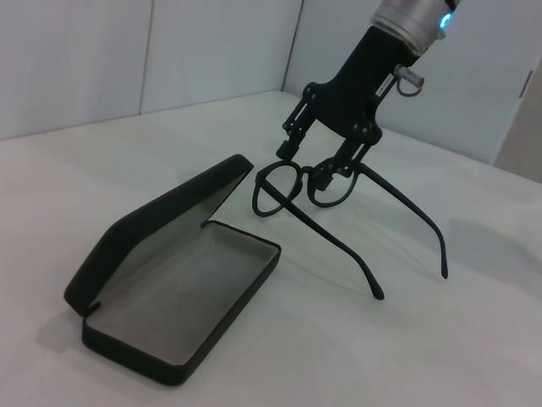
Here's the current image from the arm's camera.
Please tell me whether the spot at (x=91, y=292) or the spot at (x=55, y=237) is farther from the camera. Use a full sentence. Checking the spot at (x=91, y=292) against the spot at (x=55, y=237), the farther from the camera turns out to be the spot at (x=55, y=237).
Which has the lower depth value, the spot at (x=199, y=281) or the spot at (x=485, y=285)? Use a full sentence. Looking at the spot at (x=199, y=281) and the spot at (x=485, y=285), the camera sits closer to the spot at (x=199, y=281).
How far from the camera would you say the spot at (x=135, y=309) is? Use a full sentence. The camera sees the spot at (x=135, y=309) at a depth of 12.2 inches.
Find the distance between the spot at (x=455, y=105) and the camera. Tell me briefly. The spot at (x=455, y=105) is at a depth of 33.1 inches.
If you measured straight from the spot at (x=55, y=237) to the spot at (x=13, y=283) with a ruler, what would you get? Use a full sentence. The vector from the spot at (x=55, y=237) to the spot at (x=13, y=283) has a length of 2.3 inches.
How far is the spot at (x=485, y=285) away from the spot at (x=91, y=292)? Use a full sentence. Between the spot at (x=485, y=285) and the spot at (x=91, y=292), the distance is 13.6 inches.
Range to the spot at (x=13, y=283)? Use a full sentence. Seen from the camera, the spot at (x=13, y=283) lies at a depth of 12.8 inches.
